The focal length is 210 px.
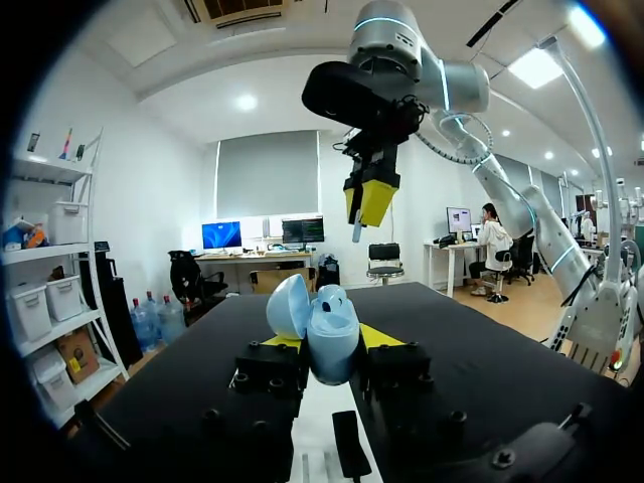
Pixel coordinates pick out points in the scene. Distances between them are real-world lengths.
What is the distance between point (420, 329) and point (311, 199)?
2564 mm

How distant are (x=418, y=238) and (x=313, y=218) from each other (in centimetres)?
144.5

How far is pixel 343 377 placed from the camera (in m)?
0.091

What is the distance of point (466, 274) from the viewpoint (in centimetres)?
287.1

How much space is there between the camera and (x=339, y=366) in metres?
0.089

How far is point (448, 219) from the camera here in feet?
8.276

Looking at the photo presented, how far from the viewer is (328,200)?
278.7cm

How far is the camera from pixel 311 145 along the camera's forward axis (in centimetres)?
275.7

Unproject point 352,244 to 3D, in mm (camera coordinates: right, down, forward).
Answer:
(272, -21, 2814)

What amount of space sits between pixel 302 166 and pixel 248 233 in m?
1.179

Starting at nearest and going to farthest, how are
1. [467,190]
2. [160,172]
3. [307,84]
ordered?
[307,84], [160,172], [467,190]

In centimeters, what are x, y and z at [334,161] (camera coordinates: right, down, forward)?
(3.3, -116.7, 278.6)

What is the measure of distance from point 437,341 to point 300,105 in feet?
8.640

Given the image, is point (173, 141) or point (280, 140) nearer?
point (173, 141)

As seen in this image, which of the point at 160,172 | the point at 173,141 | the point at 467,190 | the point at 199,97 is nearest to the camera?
the point at 199,97

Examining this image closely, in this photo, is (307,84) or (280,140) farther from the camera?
(280,140)

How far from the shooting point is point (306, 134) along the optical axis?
274.9 centimetres

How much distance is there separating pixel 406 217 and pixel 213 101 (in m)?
2.859

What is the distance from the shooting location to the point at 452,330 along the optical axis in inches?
13.35

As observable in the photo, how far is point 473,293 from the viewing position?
234.4 centimetres

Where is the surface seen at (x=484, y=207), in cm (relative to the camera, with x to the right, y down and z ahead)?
(194.0, -48.2, 216.5)

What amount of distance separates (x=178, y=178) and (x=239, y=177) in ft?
2.941
